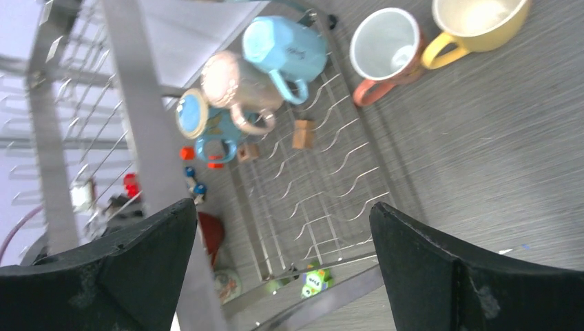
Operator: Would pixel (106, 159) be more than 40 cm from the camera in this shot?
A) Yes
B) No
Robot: A
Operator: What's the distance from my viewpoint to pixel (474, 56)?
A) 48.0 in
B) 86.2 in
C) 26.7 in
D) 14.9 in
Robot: D
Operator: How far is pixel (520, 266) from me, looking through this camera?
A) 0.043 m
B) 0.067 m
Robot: B
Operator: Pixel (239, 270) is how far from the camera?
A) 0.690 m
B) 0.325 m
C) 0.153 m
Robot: A
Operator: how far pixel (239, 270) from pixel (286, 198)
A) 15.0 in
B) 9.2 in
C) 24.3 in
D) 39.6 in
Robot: B
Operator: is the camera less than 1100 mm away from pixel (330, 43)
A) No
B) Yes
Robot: B
